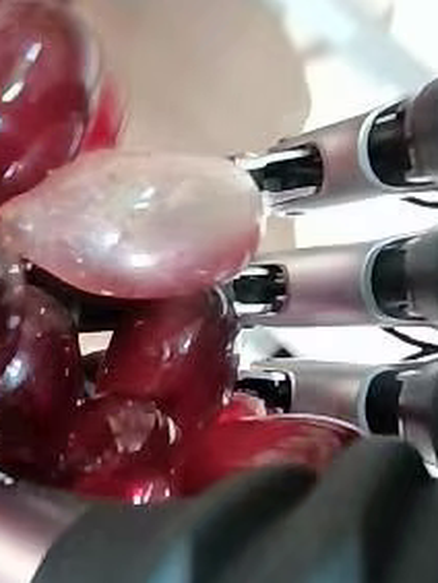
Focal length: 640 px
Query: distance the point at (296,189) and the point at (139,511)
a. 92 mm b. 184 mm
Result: a
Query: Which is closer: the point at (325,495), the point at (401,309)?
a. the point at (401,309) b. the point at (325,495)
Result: b
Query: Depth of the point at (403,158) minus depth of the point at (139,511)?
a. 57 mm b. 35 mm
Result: a
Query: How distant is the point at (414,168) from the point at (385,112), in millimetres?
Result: 12 mm
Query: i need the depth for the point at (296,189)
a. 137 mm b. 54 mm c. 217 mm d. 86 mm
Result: a
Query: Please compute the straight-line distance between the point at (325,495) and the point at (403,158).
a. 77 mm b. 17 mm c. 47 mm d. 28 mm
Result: a
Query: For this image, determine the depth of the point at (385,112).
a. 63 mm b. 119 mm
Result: b
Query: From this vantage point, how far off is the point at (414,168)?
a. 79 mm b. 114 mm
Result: b
